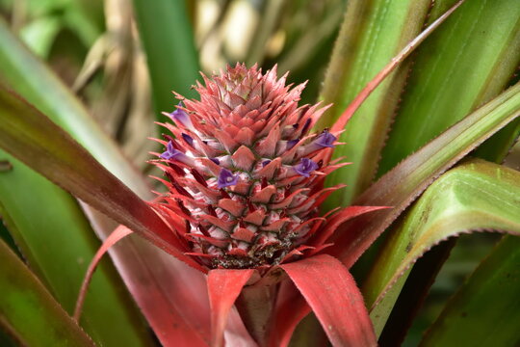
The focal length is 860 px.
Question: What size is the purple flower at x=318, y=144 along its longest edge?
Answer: 2 cm

